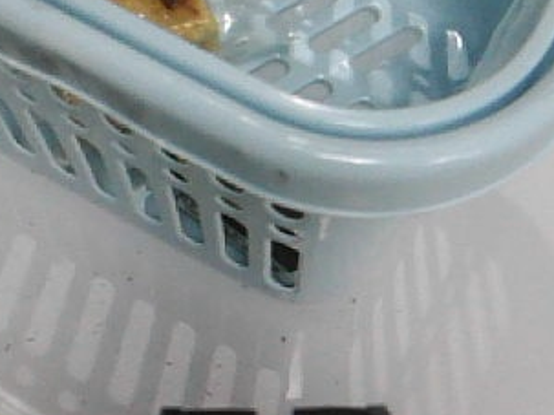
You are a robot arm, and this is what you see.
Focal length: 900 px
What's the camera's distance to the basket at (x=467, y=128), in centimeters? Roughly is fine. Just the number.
19
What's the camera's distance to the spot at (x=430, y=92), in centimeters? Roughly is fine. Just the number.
41
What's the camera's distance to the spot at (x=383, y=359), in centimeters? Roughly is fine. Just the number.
36
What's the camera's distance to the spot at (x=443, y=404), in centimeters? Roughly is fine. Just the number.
35
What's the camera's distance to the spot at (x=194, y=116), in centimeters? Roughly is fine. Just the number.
19
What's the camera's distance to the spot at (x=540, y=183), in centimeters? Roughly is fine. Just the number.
40
